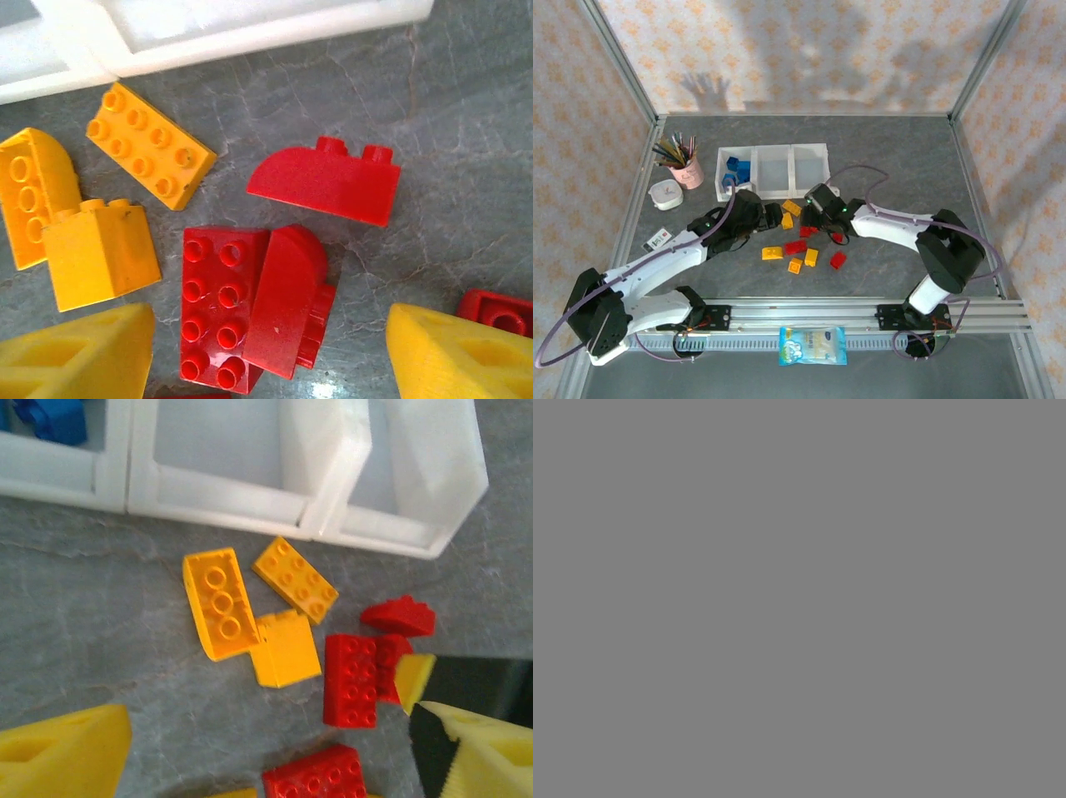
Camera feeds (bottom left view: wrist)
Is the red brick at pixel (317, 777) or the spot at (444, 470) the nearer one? red brick at pixel (317, 777)
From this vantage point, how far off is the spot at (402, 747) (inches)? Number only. 10.2
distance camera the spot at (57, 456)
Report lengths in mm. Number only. 155
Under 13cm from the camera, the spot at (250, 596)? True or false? false
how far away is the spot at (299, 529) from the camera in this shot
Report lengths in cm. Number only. 21.7
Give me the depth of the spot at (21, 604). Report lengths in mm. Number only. 175
